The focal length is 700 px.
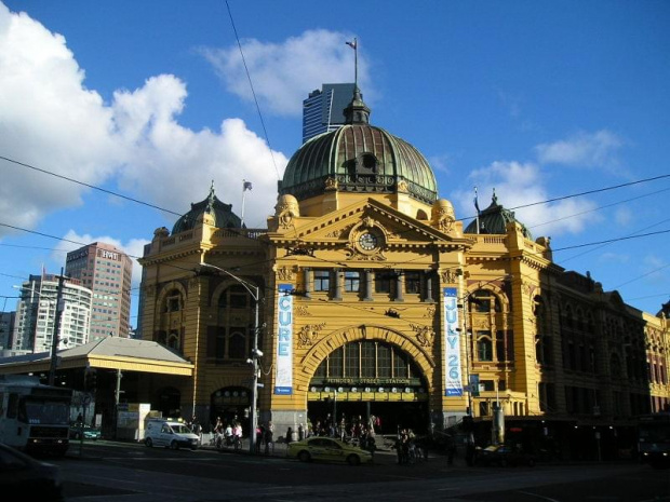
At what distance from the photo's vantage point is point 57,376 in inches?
2211

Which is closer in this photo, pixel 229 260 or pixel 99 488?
pixel 99 488

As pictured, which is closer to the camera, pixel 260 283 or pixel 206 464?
pixel 206 464

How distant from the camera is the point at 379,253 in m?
51.8

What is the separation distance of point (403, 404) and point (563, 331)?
18637 millimetres

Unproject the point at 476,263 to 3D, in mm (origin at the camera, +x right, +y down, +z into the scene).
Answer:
(11300, 1039, 56188)

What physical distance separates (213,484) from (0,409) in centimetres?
1395

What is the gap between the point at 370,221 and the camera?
52.1 meters

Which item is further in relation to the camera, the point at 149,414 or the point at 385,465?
the point at 149,414

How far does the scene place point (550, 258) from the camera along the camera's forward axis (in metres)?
61.7

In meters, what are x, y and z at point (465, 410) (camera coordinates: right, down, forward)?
(9.05, 11.12, 48.75)

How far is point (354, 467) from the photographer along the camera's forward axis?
32875mm

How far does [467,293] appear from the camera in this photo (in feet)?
176

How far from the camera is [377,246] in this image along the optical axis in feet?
170

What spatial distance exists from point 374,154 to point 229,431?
85.3ft

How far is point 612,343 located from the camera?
71375mm

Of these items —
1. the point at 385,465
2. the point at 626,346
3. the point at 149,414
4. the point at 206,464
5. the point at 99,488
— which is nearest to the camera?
the point at 99,488

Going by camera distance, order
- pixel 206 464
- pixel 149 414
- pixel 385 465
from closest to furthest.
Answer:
pixel 206 464 → pixel 385 465 → pixel 149 414

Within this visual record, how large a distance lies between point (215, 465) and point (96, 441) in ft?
66.8

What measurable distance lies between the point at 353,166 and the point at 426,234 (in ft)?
32.9

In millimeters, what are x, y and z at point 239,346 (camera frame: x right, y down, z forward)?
(-7544, 7502, 55312)

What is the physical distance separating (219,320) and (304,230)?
1042 centimetres

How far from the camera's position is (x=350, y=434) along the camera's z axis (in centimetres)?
4894
